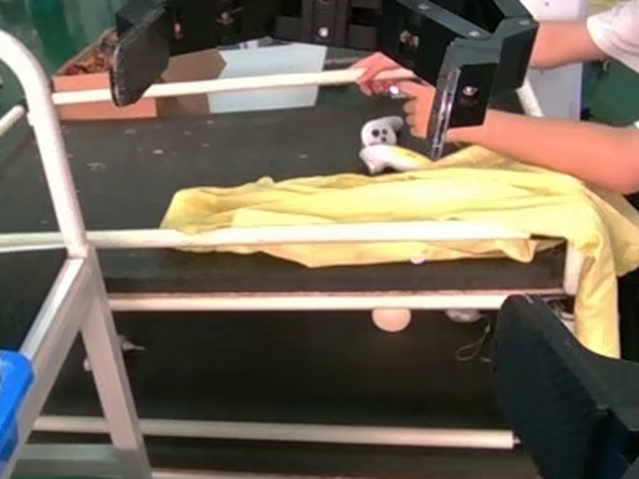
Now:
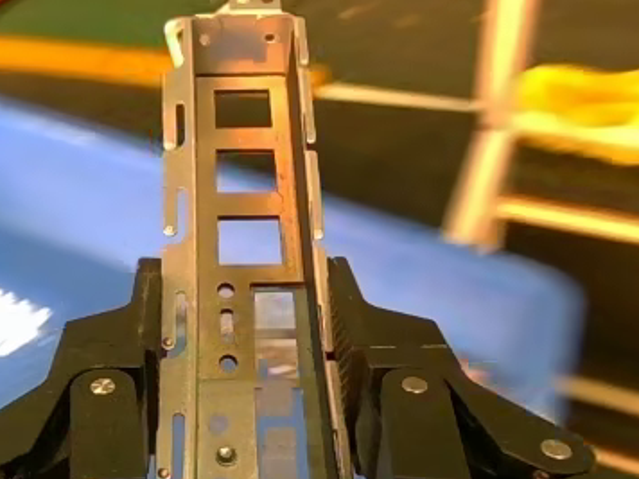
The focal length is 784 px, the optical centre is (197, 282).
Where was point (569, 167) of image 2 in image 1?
[204, 263]
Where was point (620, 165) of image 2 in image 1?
[244, 255]
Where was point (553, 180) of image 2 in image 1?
[190, 276]
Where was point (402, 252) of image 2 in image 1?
out of view
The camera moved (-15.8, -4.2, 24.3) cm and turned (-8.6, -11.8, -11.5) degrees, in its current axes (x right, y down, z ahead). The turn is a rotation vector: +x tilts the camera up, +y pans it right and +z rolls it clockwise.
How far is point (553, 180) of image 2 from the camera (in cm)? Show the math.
In image 1: (190, 276)
Lens distortion: small
Without the rotation = (190, 276) rotated by (8.6, 11.8, 11.5) degrees = (367, 172)
Parallax in x = 367 - 553 = -186 px
Pixels from centre = 367 - 197 = 170 px
Depth = (focal length × move right - pixels from centre × move ahead) / parallax = (784 × (-15.8) - 170 × 24.3) / (-186) = (-12387.2 - 4131) / (-186) = -16518.2 / (-186) = 88.8 cm
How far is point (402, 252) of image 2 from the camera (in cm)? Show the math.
In image 1: out of view, so can't triangulate
Estimated depth ≈ 33.1 cm
